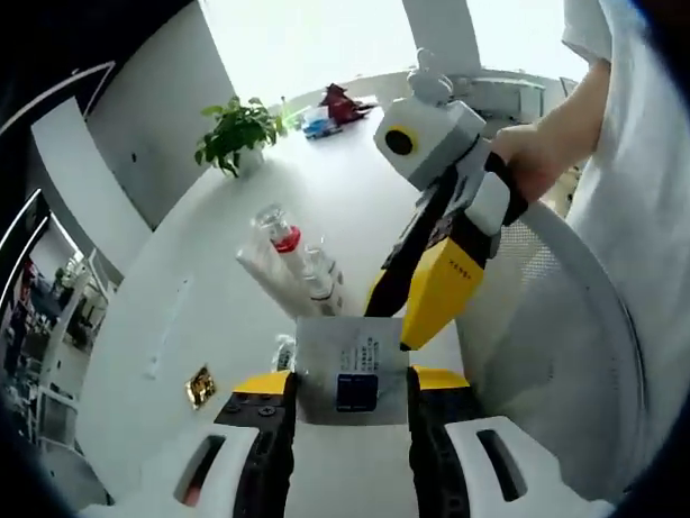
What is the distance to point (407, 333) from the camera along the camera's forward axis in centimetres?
9.9

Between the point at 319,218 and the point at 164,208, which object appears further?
the point at 164,208

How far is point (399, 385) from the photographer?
0.103 metres

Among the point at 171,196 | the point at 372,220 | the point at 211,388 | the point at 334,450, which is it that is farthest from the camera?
the point at 171,196

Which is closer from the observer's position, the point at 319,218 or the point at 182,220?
the point at 319,218

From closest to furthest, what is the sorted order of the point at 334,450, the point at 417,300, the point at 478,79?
the point at 417,300
the point at 334,450
the point at 478,79

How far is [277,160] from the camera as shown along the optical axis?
0.899 m

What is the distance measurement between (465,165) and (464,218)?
0.062 metres

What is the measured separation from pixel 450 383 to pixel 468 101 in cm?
229.6

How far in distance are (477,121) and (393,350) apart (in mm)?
160

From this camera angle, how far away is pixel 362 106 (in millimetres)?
1105

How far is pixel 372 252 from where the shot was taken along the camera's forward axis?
41.0 centimetres

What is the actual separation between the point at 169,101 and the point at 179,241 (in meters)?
2.366

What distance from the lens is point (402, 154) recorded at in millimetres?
165

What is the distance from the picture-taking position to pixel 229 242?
56.9cm

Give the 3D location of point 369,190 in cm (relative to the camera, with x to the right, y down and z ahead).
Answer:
(5.7, -16.2, 54.3)

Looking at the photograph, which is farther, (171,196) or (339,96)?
(171,196)

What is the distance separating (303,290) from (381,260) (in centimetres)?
16.4

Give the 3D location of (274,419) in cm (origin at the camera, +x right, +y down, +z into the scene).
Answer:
(-2.3, 5.2, 6.2)

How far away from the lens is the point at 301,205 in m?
0.582

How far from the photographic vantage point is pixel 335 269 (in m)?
0.309

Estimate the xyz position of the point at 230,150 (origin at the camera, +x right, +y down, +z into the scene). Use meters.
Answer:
(-0.452, -0.433, 0.795)

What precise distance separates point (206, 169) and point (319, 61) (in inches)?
68.93
